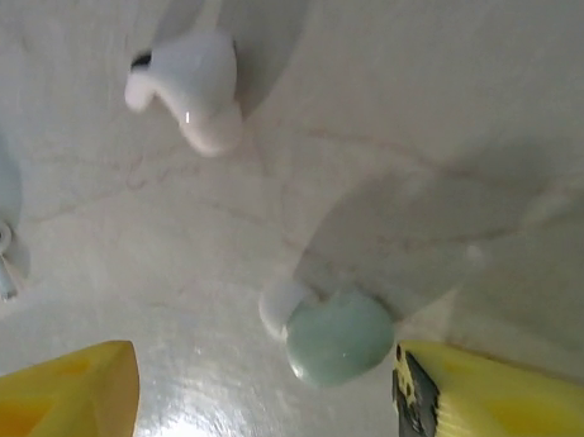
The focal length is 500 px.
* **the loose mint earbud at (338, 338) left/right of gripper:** Right.
